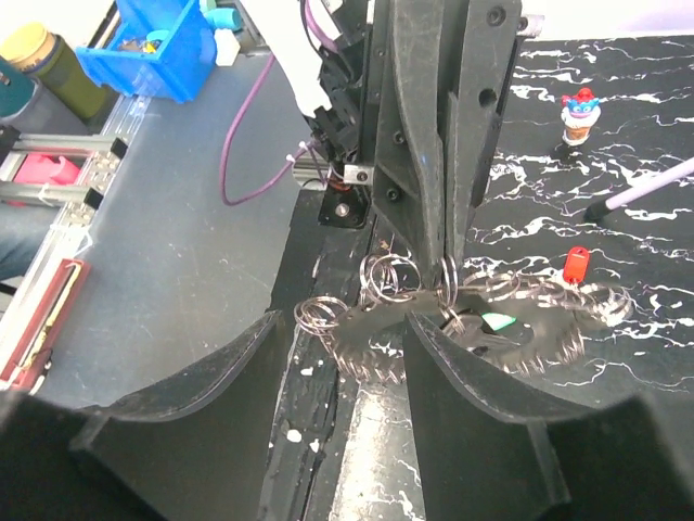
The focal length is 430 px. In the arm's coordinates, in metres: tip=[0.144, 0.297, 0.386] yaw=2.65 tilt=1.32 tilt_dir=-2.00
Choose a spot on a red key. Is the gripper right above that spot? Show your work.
Red key: at (579, 255)
Where the gripper would land: (424, 423)
Offset right in the picture ≈ 0.197 m
Offset up in the picture ≈ 0.179 m
Picture right, in the arm's axes = (cos(yaw), sin(yaw)) = (cos(2.65), sin(2.65)) = (-0.882, 0.472)
Picture up, in the arm's axes = (-sin(yaw), cos(yaw)) = (-0.472, -0.882)
Move = offset right * picture right + offset up * picture up = 0.197 * (-0.882, 0.472) + 0.179 * (-0.472, -0.882) = (-0.258, -0.065) m
New position = tip + move = (0.144, 0.297) + (-0.258, -0.065) = (-0.114, 0.232) m
Distance to move = sqrt((-0.258)^2 + (-0.065)^2) = 0.266 m
Lined up (within 0.02 m)? 0.266 >= 0.02, so no
